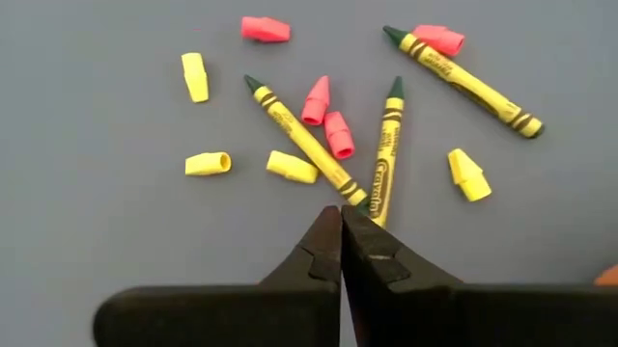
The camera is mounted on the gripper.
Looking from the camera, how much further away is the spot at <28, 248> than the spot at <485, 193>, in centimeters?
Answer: 2.3
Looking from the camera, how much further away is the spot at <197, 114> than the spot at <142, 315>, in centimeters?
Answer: 13.5
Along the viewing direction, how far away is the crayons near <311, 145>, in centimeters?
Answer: 15.5
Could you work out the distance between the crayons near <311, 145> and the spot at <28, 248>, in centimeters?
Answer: 16.1
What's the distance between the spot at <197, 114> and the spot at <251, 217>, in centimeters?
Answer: 6.4
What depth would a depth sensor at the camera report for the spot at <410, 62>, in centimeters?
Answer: 16.5
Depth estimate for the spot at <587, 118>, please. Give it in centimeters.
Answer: 15.2
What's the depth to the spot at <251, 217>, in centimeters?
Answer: 15.9
